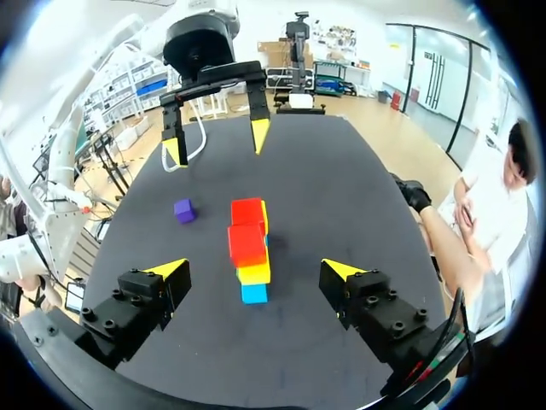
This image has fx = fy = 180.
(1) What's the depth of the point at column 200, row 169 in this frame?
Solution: The camera is 41.4 cm from the point at column 200, row 169.
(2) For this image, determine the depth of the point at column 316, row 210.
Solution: The camera is 31.3 cm from the point at column 316, row 210.
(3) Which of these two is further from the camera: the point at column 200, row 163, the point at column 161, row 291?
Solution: That would be the point at column 200, row 163.
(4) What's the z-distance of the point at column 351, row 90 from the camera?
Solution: It's roughly 344.4 cm from the lens.
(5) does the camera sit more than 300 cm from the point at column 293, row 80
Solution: no
